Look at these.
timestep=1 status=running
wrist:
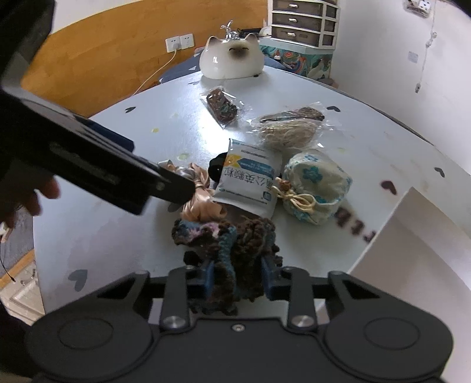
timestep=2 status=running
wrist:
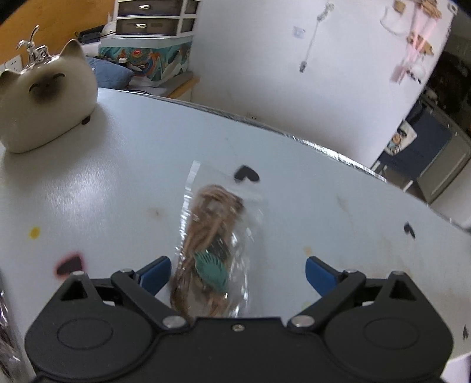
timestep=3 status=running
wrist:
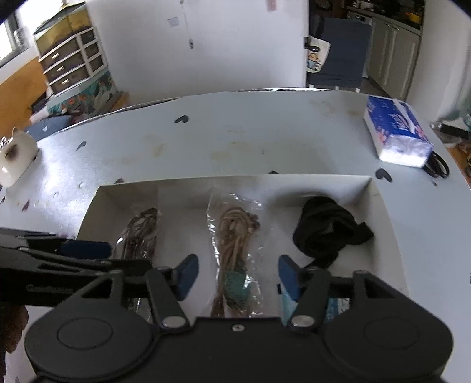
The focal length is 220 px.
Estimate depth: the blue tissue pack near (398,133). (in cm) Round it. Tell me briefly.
I'd estimate 23 centimetres.
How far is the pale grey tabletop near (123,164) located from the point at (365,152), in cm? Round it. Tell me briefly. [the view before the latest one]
About 126 centimetres.
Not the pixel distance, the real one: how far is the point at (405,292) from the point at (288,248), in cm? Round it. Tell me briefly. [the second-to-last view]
Looks like 14 centimetres.
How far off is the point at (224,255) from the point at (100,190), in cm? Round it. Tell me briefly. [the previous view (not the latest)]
14 centimetres or so.
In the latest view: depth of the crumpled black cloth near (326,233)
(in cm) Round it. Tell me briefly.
Roughly 20 centimetres.
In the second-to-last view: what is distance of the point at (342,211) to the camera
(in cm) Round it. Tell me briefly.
It's about 25 centimetres away.
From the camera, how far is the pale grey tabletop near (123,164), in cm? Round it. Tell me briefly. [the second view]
About 21 centimetres.
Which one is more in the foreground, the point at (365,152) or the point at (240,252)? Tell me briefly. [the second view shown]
The point at (240,252) is nearer the lens.
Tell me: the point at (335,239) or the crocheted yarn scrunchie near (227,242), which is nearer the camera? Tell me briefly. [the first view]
Going with the crocheted yarn scrunchie near (227,242).
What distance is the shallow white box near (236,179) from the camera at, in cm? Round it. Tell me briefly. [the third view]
Approximately 22 centimetres.
